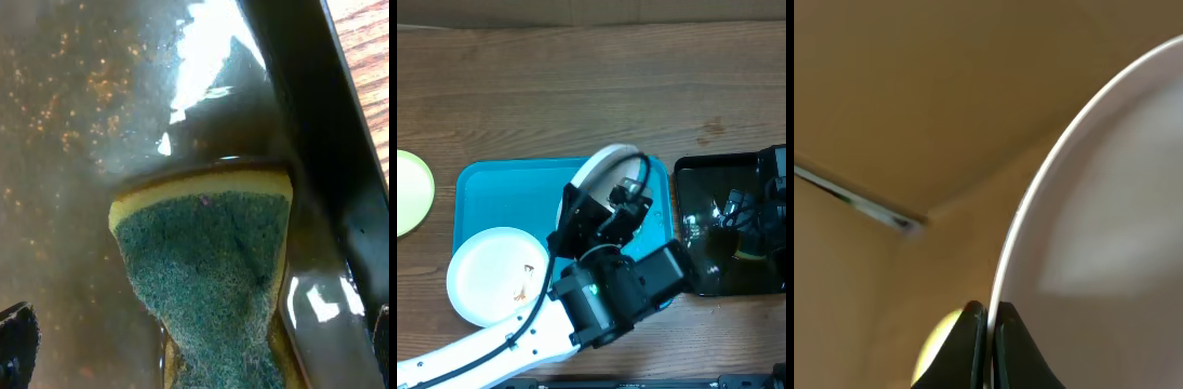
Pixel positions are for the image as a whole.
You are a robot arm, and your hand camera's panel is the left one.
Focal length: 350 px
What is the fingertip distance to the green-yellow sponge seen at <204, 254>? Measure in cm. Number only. 1.9
